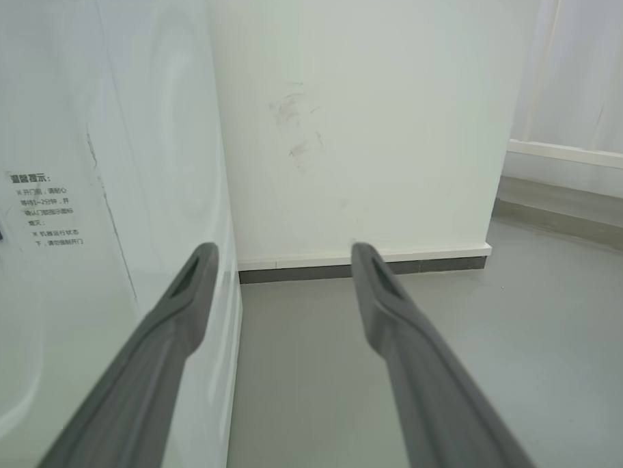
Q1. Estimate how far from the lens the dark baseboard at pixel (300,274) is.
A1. Looks like 37.9 in.

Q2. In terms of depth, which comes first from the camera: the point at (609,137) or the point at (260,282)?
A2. The point at (260,282) is closest.

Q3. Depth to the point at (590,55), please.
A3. Depth: 45.4 in.

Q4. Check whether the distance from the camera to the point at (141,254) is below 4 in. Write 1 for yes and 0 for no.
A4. 0

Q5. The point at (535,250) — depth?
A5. 43.2 in from the camera.

